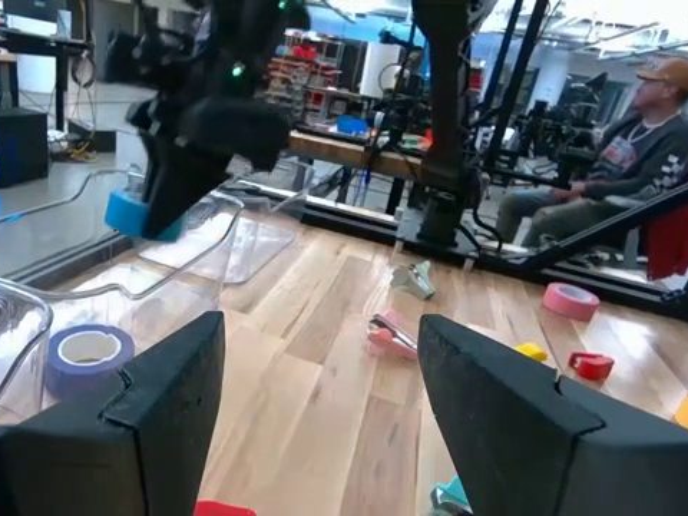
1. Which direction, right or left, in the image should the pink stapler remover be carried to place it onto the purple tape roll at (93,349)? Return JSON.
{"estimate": "left"}
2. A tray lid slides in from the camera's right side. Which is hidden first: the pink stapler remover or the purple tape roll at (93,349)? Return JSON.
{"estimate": "the pink stapler remover"}
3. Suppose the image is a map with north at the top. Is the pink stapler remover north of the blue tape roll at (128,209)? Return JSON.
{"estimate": "no"}
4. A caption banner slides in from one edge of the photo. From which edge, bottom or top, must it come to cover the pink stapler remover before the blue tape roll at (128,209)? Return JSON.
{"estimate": "bottom"}
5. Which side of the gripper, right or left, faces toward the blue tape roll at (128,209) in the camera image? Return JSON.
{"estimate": "left"}
